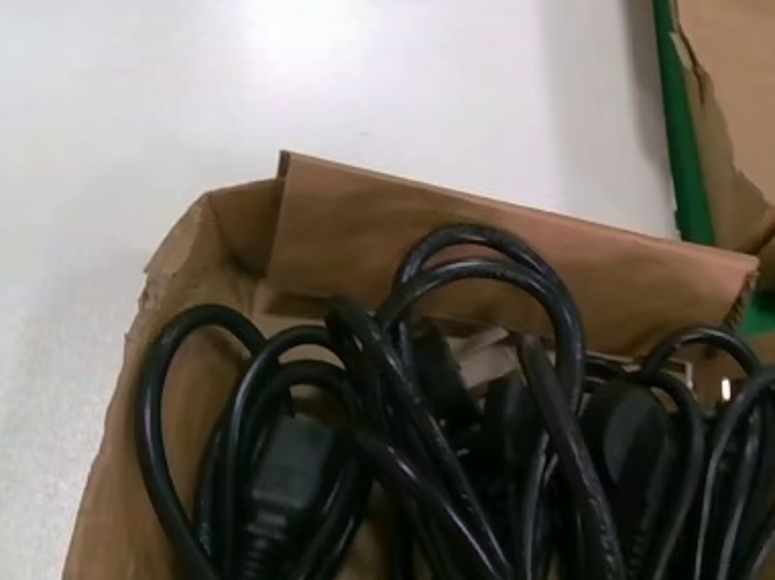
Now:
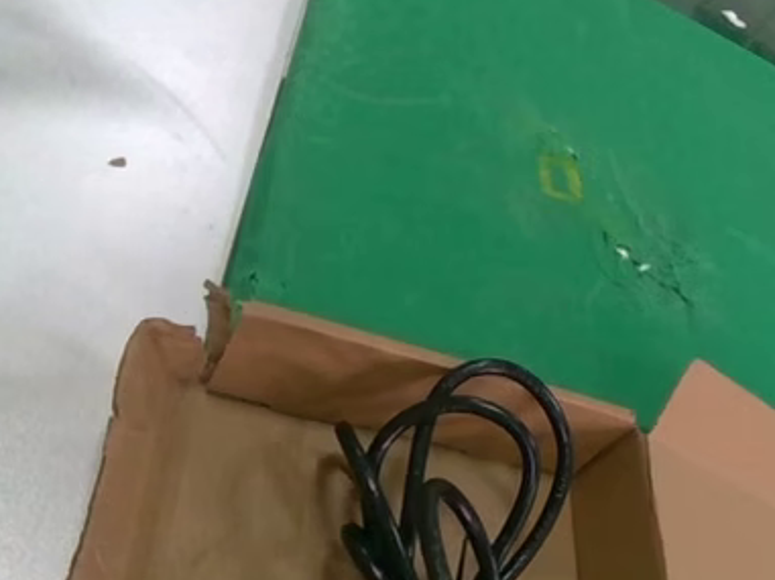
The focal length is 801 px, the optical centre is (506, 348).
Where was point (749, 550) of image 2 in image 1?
out of view
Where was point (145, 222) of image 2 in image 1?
out of view
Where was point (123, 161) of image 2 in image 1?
out of view
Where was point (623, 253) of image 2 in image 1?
out of view
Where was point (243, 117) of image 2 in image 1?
out of view
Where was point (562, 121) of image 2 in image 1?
out of view
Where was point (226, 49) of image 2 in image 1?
out of view
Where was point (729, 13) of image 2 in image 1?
out of view
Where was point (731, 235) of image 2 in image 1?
out of view
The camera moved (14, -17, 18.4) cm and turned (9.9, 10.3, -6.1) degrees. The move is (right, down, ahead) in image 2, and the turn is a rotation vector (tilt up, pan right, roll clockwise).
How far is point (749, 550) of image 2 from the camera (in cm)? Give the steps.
Match in image 1: out of view, so can't triangulate
Depth by eye ≈ 37.6 cm
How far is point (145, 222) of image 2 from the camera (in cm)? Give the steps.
Match in image 1: out of view, so can't triangulate
Depth by eye ≈ 34.4 cm
